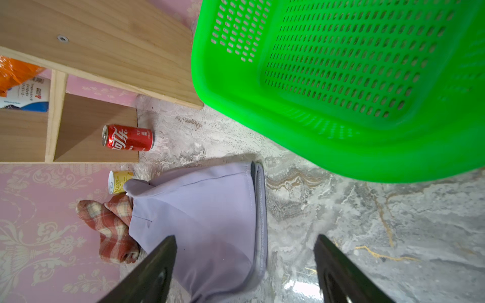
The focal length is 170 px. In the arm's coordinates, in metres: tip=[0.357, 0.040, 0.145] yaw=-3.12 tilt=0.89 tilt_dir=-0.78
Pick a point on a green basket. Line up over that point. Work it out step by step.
Green basket: pixel (356, 80)
Spot straight below the gripper: (320, 208)
Error right in the image ≈ 0.045 m
Error up in the image ≈ 0.126 m
Image right, in the arm's axes = (cos(yaw), sin(yaw)) = (cos(-3.12), sin(-3.12)) = (-1.000, -0.022)
Image up, in the arm's axes = (-sin(yaw), cos(yaw)) = (0.022, -1.000)
Move = error right · image right + error up · image up = 0.045 · (-1.000, -0.022) + 0.126 · (0.022, -1.000) = (-0.042, -0.127) m
Target = tip + move = (0.357, 0.040) + (-0.042, -0.127) = (0.315, -0.087) m
Length of the move = √((-0.042)² + (-0.127)²) = 0.134 m
Lined up before moving (within 0.02 m)? 0.134 ≥ 0.02, so no
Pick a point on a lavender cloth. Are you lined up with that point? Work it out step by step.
Lavender cloth: pixel (197, 203)
Spot straight below the gripper: (320, 208)
Error right in the image ≈ -0.235 m
Error up in the image ≈ -0.020 m, ignoring height (the point only appears above the landing spot because of the viewpoint)
Image right, in the arm's axes = (cos(yaw), sin(yaw)) = (cos(-3.12), sin(-3.12)) = (-1.000, -0.022)
Image up, in the arm's axes = (-sin(yaw), cos(yaw)) = (0.022, -1.000)
Move = error right · image right + error up · image up = -0.235 · (-1.000, -0.022) + (-0.020) · (0.022, -1.000) = (0.235, 0.025) m
Target = tip + move = (0.357, 0.040) + (0.235, 0.025) = (0.592, 0.065) m
Length of the move = √(0.235² + 0.025²) = 0.236 m
Lined up (within 0.02 m)? 0.236 ≥ 0.02, so no
